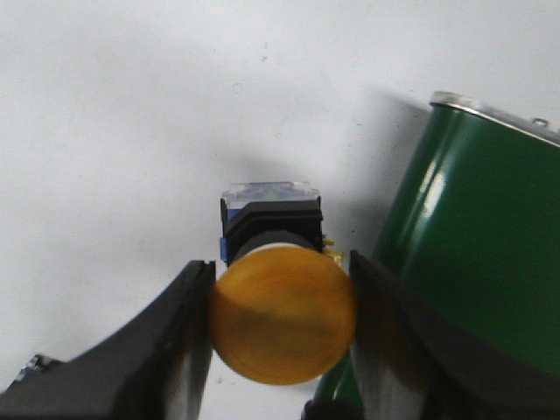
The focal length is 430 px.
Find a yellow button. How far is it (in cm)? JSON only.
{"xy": [283, 317], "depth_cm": 10.5}
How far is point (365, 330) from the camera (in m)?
0.11
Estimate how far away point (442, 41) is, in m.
0.23
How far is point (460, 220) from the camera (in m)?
0.18
